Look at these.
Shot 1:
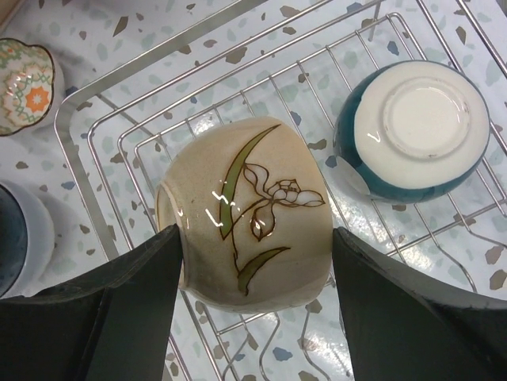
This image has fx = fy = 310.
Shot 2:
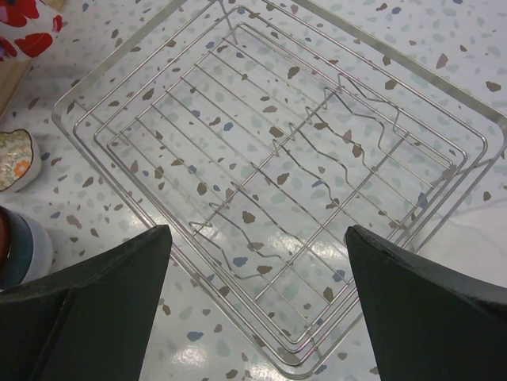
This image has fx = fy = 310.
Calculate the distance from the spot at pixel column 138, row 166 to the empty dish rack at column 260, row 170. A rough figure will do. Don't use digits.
seven inches

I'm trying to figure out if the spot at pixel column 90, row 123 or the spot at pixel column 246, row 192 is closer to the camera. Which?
the spot at pixel column 246, row 192

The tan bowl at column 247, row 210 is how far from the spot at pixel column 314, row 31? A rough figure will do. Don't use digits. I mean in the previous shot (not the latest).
nine inches

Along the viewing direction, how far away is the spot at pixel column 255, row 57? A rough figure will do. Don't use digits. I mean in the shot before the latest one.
thirteen inches

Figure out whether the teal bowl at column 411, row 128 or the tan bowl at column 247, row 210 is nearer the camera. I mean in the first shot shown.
the tan bowl

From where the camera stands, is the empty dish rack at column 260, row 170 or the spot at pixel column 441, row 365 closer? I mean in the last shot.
the spot at pixel column 441, row 365

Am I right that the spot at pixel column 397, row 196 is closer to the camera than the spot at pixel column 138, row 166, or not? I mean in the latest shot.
yes

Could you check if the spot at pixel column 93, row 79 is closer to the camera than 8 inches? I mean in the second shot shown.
no

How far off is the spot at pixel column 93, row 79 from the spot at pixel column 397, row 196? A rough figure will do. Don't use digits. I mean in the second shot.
sixteen inches

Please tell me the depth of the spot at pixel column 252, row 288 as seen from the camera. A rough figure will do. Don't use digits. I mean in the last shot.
fifteen inches

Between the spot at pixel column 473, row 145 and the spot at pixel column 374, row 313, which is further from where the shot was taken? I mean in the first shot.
the spot at pixel column 473, row 145

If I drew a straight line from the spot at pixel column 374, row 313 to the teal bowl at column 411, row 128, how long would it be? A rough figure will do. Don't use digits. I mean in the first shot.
six inches

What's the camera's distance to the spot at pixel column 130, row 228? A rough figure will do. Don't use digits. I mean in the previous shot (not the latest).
thirteen inches

